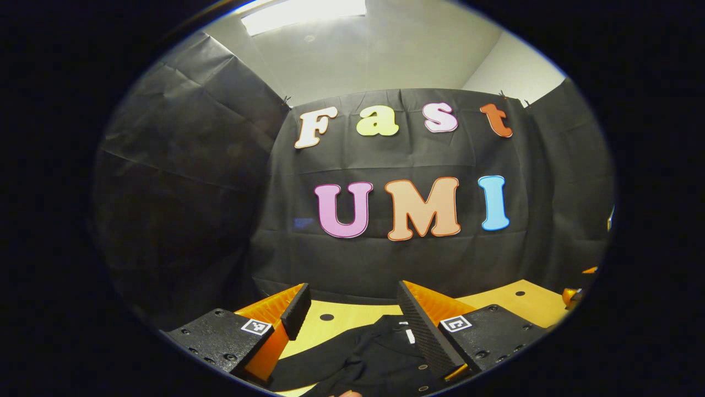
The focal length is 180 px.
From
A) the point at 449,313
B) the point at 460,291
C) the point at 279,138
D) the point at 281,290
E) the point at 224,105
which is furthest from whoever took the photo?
the point at 279,138

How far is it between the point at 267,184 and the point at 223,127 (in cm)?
44.5

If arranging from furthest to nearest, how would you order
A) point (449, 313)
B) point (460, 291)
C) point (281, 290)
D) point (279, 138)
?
point (279, 138) → point (281, 290) → point (460, 291) → point (449, 313)

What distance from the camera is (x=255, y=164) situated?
788 mm

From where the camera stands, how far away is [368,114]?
81.8 cm

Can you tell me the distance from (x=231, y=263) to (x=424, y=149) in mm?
1059

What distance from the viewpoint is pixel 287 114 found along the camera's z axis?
1002mm

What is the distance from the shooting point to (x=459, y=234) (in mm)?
619

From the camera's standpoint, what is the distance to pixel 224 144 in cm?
54.8

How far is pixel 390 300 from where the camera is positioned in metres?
0.646

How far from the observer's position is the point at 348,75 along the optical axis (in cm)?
106.7

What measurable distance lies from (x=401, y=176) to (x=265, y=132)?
76.9 cm

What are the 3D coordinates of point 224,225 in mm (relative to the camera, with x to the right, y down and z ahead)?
(-546, 120, 598)

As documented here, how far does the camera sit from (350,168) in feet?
2.590

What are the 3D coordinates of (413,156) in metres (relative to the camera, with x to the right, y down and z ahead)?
(0.270, -0.217, 0.710)

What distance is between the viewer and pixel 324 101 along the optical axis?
0.964 metres

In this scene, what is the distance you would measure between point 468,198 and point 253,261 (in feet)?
3.581

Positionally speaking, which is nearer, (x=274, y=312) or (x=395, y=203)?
(x=274, y=312)

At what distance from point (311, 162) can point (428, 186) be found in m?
0.587

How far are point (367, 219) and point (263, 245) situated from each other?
0.551 metres

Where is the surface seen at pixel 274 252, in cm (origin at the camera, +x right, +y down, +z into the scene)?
(-39.7, 30.0, 79.4)

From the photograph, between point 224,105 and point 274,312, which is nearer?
point 274,312

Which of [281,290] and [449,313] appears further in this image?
[281,290]
